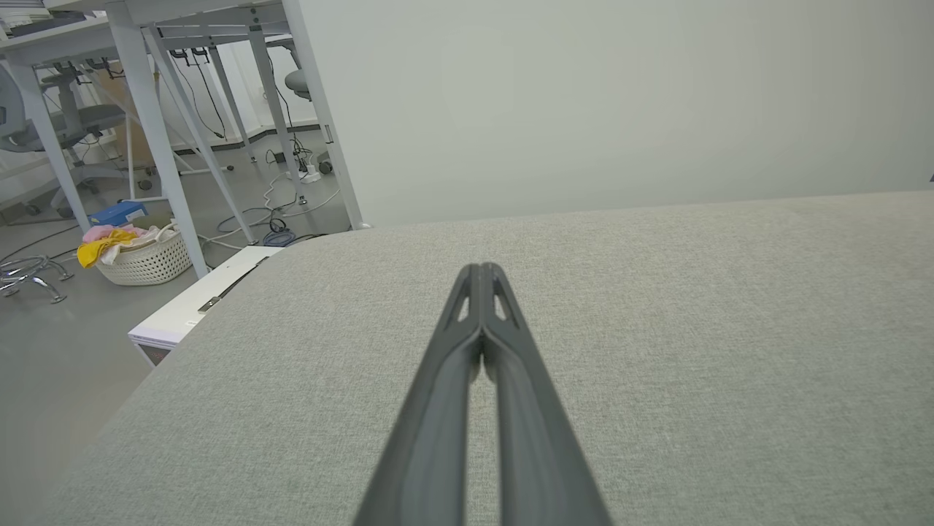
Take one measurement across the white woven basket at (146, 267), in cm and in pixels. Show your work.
True size ~ 13.3 cm
Endpoints: (136, 247), (155, 284)
Size in the image = sqrt((155 - 136)**2 + (284 - 247)**2) = 42 px
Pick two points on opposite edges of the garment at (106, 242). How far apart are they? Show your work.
True size ~ 16.7 cm
Endpoints: (79, 259), (126, 231)
Size in the image = sqrt((126 - 79)**2 + (259 - 231)**2) = 55 px
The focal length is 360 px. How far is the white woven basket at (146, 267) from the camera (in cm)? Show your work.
Depth = focal length * true size / size in the image = 360 * 13.3 / 42 = 114.0 cm
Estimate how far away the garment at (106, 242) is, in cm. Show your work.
Depth = focal length * true size / size in the image = 360 * 16.7 / 55 = 109.3 cm
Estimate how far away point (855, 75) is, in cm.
53.8
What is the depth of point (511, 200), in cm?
72.1
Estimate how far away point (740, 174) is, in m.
0.644
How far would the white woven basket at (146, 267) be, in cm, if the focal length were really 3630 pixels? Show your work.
Depth = focal length * true size / size in the image = 3630 * 13.3 / 42 = 1149.5 cm
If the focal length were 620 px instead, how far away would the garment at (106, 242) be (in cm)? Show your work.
Depth = focal length * true size / size in the image = 620 * 16.7 / 55 = 188.3 cm
